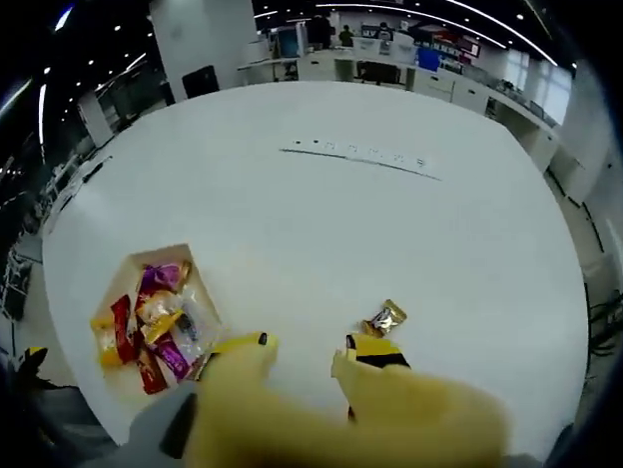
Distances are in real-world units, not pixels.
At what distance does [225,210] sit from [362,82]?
10.136ft

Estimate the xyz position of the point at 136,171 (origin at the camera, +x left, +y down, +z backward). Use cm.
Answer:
(50.4, -18.7, -43.4)

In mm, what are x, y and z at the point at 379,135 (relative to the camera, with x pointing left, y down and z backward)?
(-142, -204, -388)

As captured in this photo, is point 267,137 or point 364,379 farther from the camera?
point 267,137

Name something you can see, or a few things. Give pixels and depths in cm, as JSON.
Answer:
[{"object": "gold wrapped candy", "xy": [384, 318], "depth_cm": 17.6}, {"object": "white tabletop", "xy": [390, 225], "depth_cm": 24.8}]

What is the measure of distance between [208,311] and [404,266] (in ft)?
0.693

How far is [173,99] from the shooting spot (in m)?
2.192

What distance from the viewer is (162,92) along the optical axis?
2.132 m

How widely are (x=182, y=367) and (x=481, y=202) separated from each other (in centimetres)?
45.7

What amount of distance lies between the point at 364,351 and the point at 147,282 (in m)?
0.250

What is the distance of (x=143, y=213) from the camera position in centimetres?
31.0

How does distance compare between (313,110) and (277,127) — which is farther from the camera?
(313,110)

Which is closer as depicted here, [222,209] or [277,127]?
[222,209]

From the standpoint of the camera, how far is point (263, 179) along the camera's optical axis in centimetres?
32.1

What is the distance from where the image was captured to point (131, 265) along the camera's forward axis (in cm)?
20.8

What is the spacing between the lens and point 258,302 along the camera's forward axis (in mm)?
202

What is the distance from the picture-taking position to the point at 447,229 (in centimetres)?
23.8

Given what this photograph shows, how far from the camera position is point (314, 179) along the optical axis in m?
0.309
